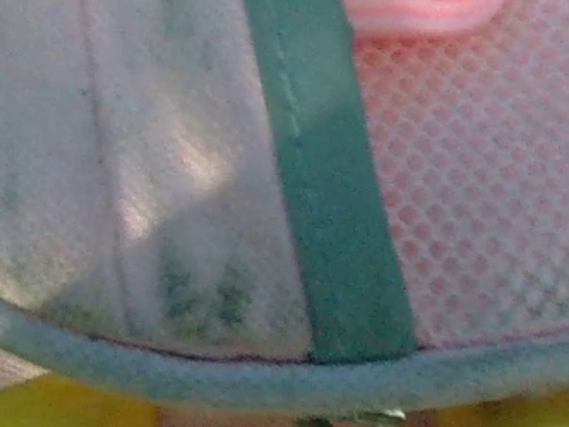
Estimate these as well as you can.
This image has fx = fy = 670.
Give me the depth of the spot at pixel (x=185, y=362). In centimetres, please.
~6.6 cm

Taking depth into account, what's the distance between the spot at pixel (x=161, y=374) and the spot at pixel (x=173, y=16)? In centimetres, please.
~3.5 cm

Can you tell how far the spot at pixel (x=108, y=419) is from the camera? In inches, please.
~2.9 in

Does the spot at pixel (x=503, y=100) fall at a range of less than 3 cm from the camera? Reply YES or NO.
NO

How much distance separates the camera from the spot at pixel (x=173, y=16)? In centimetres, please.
~6.5 cm

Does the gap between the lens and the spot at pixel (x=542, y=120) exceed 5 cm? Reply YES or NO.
YES

